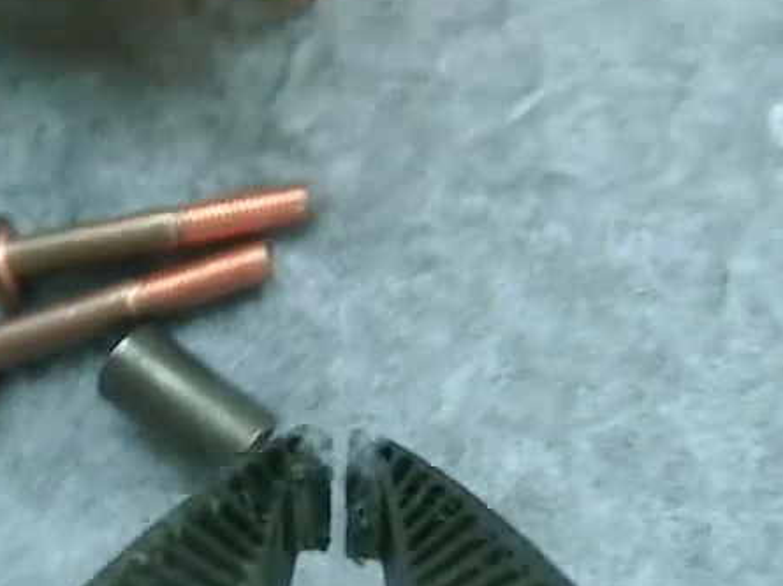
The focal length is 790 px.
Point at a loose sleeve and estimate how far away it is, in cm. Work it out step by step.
Position in the image: (182, 398)
Edges: (157, 437), (208, 367)
Size in the image = √((208 - 157)² + (437 - 367)²) = 87 px
Real size ≈ 1.8 cm
Distance from the camera = focal length · real size / size in the image = 790 · 1.8 / 87 = 16.3 cm
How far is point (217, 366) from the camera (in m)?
0.173
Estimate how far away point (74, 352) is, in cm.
17.6
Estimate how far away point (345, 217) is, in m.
0.174
